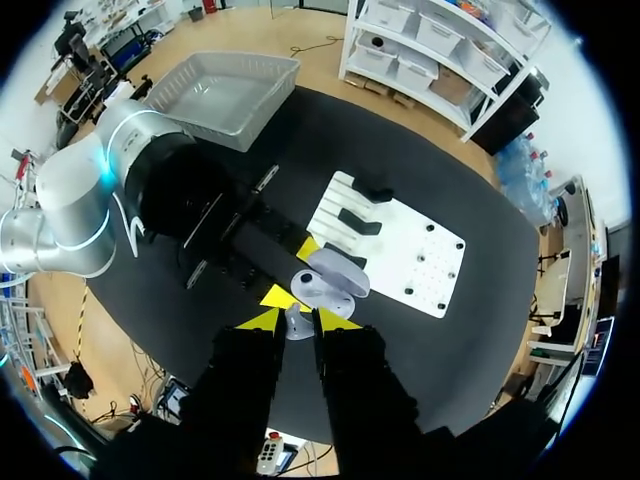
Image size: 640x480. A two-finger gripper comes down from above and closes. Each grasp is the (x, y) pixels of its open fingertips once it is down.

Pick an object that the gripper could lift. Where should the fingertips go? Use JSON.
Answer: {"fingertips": [[365, 206], [371, 184]]}

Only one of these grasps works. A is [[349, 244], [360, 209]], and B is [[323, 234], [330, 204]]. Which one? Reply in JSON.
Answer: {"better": "A", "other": "misses"}

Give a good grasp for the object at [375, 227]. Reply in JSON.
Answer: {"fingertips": [[350, 237], [360, 215]]}

